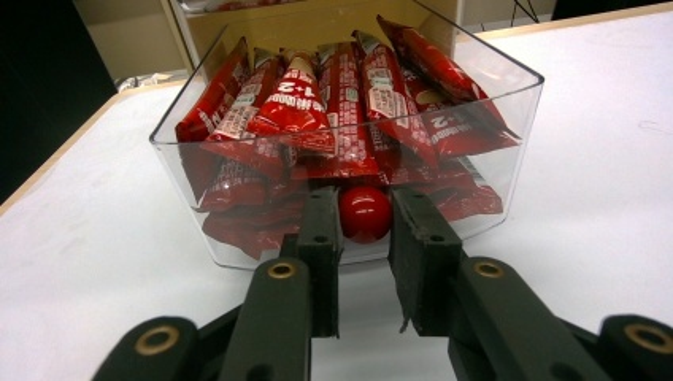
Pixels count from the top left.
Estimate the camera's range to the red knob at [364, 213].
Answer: 9.5 cm.
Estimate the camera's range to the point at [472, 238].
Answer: 16.7 cm.
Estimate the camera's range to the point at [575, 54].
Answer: 32.2 cm.
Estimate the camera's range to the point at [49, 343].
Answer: 14.8 cm.
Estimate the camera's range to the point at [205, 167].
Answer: 9.7 cm.
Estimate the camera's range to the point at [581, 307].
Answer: 13.4 cm.
